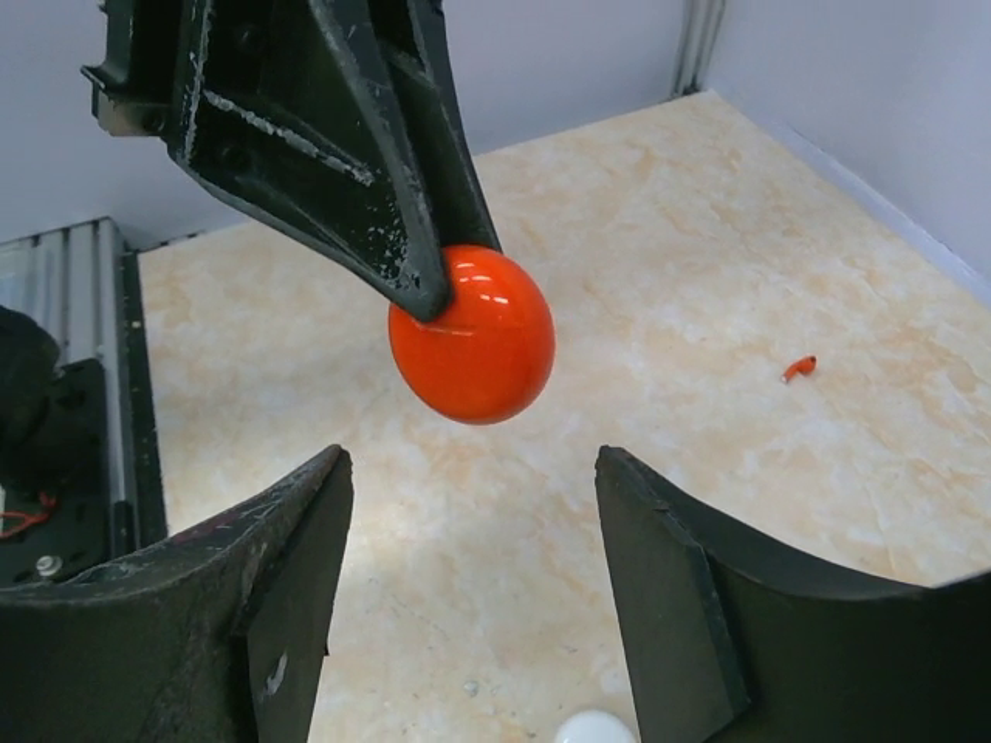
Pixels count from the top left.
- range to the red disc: 153mm
